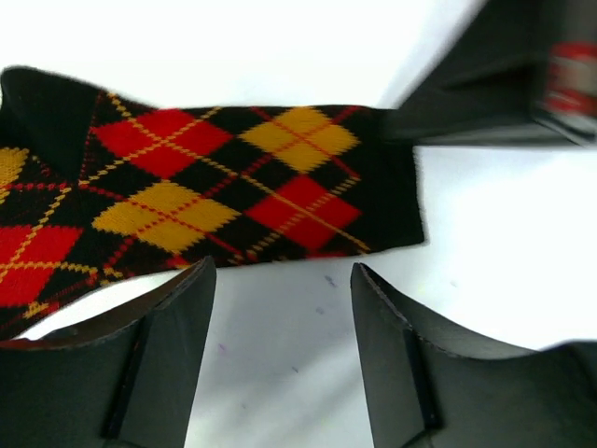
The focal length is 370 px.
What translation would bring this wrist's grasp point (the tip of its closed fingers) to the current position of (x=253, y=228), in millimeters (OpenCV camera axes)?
(-16, -17, 34)

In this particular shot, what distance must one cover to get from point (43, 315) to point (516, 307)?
0.252 metres

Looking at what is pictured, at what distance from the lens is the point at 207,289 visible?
138mm

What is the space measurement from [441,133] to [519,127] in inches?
1.21

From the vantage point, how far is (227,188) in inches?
7.17

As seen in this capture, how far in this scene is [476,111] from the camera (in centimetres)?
13.7

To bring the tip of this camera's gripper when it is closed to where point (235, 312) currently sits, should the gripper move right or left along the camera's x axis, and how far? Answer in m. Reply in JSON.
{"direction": "left", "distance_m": 0.024}

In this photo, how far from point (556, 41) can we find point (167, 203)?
0.527 feet

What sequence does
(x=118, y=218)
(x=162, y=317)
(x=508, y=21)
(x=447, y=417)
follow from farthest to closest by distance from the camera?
1. (x=118, y=218)
2. (x=508, y=21)
3. (x=162, y=317)
4. (x=447, y=417)

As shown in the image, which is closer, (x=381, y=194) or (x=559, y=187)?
(x=381, y=194)

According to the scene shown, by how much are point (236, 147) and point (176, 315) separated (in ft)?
0.345

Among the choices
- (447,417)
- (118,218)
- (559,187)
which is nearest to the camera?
(447,417)

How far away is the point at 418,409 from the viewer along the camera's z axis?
0.068 metres

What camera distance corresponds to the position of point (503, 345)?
7.0 centimetres

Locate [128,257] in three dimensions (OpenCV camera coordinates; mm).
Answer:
(-78, 14, 169)

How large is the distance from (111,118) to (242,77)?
6.9cm

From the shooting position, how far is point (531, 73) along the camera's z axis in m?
0.117

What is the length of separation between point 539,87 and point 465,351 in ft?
0.298

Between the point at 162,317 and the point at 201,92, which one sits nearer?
the point at 162,317

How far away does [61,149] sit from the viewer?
16.7cm

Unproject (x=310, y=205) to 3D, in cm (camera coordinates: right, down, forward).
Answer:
(0.7, -1.0, 18.7)

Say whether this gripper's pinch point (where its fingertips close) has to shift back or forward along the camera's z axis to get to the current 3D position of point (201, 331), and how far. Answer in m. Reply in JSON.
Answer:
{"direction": "back", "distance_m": 0.019}

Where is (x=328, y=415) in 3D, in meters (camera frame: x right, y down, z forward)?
(0.016, 0.096, 0.184)

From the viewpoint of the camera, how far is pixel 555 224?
23.5 cm

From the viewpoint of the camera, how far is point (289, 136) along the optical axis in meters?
0.192

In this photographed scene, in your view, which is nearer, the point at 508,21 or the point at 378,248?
the point at 508,21

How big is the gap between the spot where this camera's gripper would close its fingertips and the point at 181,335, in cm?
5.2
